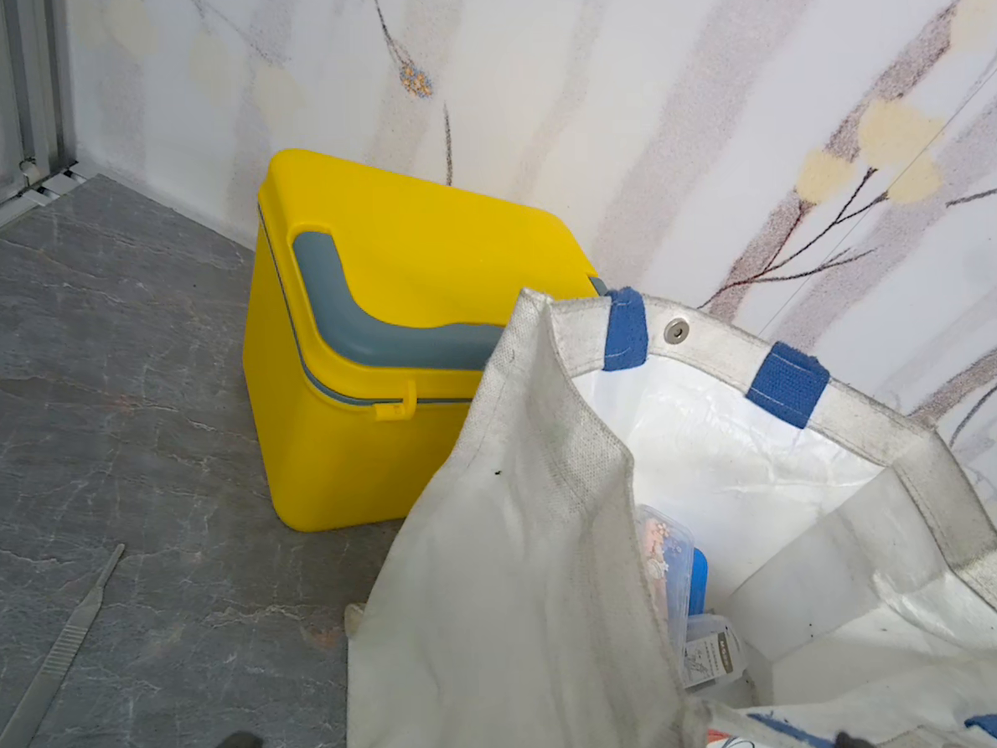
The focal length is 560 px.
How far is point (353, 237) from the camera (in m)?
0.281
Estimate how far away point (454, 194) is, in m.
0.355
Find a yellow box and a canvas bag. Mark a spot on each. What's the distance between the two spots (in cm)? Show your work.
Yellow box: at (395, 265), depth ≈ 28.4 cm
Canvas bag: at (960, 617), depth ≈ 29.6 cm
Difference across the image ≈ 34.0 cm
Depth difference = 29.6 - 28.4 = 1.2 cm
Distance = √(difference across the image² + depth difference²) = √(34.0² + 1.2²) = 34.0 cm
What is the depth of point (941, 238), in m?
0.457
